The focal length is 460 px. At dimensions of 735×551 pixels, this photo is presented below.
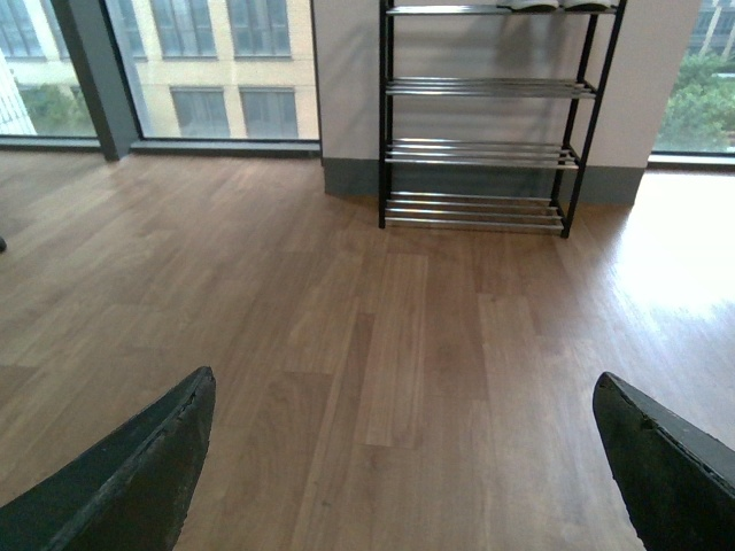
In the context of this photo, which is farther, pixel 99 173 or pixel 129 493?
pixel 99 173

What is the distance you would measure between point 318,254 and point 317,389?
46.7 centimetres

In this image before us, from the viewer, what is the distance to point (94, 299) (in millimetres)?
986

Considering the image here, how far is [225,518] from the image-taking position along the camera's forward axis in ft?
1.900

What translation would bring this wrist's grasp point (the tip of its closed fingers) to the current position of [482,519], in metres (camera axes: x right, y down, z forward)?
(0.138, 0.281, 0.477)

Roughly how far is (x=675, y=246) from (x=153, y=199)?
1.527 m

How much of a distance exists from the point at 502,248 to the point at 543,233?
0.161 m

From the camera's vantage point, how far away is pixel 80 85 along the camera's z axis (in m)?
1.671

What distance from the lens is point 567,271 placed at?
1091 mm

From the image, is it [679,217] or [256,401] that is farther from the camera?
[679,217]

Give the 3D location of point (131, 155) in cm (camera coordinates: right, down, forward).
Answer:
(-95.3, -50.6, 183.0)

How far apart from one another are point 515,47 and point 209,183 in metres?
1.044

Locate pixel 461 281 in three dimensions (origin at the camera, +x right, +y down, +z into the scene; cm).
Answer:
(21.3, 0.2, 104.8)

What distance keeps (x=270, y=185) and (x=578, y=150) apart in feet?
3.202

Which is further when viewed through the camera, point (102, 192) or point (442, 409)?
point (102, 192)

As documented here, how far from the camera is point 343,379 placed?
2.567ft

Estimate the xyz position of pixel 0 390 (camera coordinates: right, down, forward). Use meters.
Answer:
(-0.616, 0.185, 0.760)

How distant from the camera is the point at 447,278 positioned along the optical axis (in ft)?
3.468

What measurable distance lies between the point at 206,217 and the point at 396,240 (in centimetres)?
56.4

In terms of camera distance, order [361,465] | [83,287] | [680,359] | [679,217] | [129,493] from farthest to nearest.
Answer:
[679,217] → [83,287] → [680,359] → [361,465] → [129,493]

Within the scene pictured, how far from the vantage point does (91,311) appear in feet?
3.105

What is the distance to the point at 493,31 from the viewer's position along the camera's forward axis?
1164mm

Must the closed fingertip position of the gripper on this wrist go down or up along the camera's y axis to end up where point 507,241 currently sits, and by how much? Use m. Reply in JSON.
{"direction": "up", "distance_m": 0.127}

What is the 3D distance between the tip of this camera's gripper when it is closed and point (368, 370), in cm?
71.3

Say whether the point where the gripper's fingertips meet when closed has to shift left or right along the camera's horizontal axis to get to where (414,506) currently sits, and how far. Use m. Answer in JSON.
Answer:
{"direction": "right", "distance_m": 0.052}

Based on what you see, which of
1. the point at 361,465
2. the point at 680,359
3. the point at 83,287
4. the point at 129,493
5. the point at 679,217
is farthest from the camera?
the point at 679,217

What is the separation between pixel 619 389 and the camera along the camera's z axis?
9.1 centimetres
